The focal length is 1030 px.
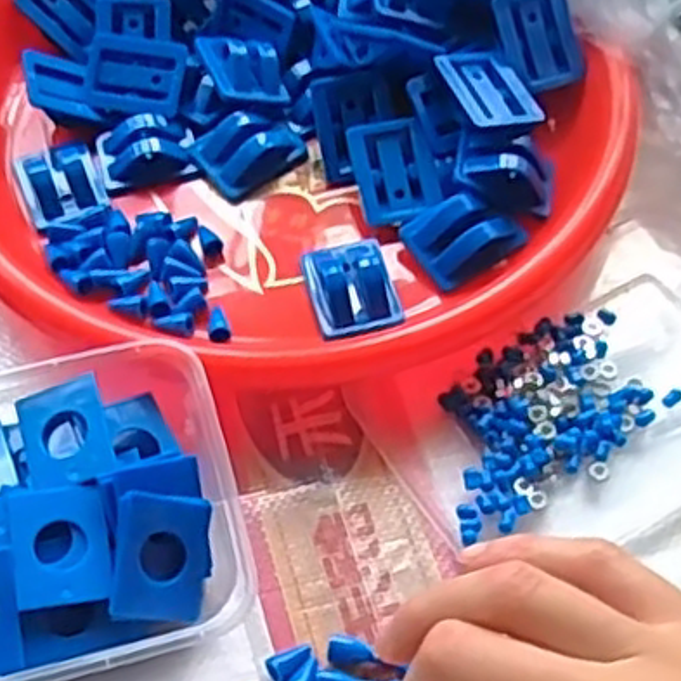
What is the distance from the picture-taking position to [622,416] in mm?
393

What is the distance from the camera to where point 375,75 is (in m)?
0.459

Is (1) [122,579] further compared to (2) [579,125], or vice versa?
(2) [579,125]

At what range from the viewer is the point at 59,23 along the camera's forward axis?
50.2 cm

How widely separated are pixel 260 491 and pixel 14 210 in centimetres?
16.6

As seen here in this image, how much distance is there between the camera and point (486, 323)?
415 millimetres

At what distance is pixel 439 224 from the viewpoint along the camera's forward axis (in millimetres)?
431

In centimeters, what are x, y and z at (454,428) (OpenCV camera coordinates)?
(4.3, 3.4, 39.6)

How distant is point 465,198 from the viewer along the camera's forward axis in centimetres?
43.2

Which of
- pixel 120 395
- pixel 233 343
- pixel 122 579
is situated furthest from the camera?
pixel 233 343

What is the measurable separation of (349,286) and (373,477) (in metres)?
0.079

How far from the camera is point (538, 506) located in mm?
376

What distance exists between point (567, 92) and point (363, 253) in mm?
135

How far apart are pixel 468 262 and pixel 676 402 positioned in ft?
0.322

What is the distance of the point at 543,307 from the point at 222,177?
0.492 ft

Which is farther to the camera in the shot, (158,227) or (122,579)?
(158,227)

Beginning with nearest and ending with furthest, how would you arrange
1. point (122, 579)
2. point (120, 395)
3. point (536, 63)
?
1. point (122, 579)
2. point (120, 395)
3. point (536, 63)

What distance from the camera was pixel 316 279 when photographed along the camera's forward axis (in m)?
0.417

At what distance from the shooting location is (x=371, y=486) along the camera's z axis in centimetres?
38.6

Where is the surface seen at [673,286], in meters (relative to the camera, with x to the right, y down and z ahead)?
(0.135, -0.021, 0.431)

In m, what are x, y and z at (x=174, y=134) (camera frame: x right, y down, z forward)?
(-0.076, -0.093, 0.469)

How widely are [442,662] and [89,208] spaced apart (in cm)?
28.1

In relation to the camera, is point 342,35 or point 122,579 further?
point 342,35
